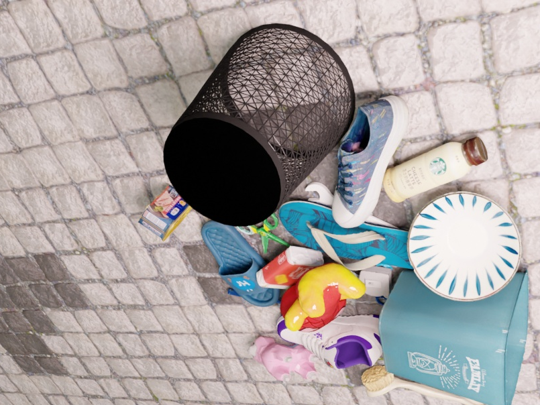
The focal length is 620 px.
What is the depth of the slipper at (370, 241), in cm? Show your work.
Edge pixels: (278, 216), (408, 256)
True size across the line of sight ~ 23.7 cm
Size in the image = sqrt((408 - 278)**2 + (256 - 216)**2) = 136 px
Depth = focal length * true size / size in the image = 620 * 23.7 / 136 = 108.0 cm
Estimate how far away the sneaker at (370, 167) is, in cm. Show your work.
Edge pixels: (391, 95), (338, 225)
True size across the line of sight ~ 21.4 cm
Size in the image = sqrt((391 - 338)**2 + (225 - 95)**2) = 140 px
Depth = focal length * true size / size in the image = 620 * 21.4 / 140 = 94.8 cm
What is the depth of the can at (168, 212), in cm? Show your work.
Edge pixels: (178, 193), (147, 228)
True size across the line of sight ~ 8.6 cm
Size in the image = sqrt((178 - 147)**2 + (228 - 193)**2) = 47 px
Depth = focal length * true size / size in the image = 620 * 8.6 / 47 = 113.4 cm
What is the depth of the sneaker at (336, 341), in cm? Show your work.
Edge pixels: (276, 331), (378, 328)
True size across the line of sight ~ 20.2 cm
Size in the image = sqrt((378 - 276)**2 + (331 - 328)**2) = 102 px
Depth = focal length * true size / size in the image = 620 * 20.2 / 102 = 122.8 cm
